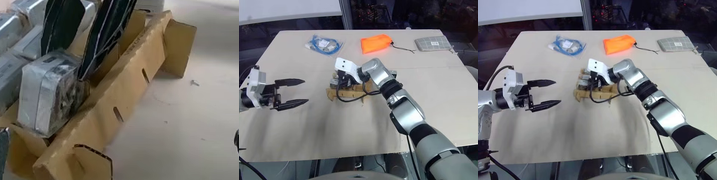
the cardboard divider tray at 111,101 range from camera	222 mm
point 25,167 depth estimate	211 mm
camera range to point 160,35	276 mm
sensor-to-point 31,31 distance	265 mm
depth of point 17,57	237 mm
